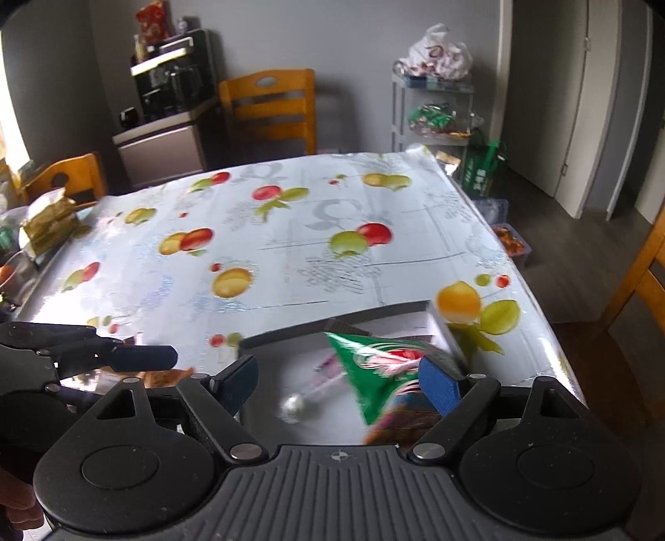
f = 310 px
**Point (320, 37) is how far from the camera? Use a full sentence.**
From the viewpoint of this photo, point (320, 37) is 103.1 centimeters away.

**Tell me the distance between the camera and the green bag near (376, 368). Use a full sentence.**
The distance from the camera to the green bag near (376, 368) is 20.7 centimeters.

**Point (362, 68) or point (345, 149): which one is nearer the camera? Use a full sentence.**
Looking at point (362, 68) and point (345, 149), what sits nearer the lens is point (362, 68).

**Depth comparison between point (282, 48) and point (205, 420): which is farther? Use a full sentence.**
Comparing how far point (282, 48) and point (205, 420) are from the camera, the farther is point (282, 48).

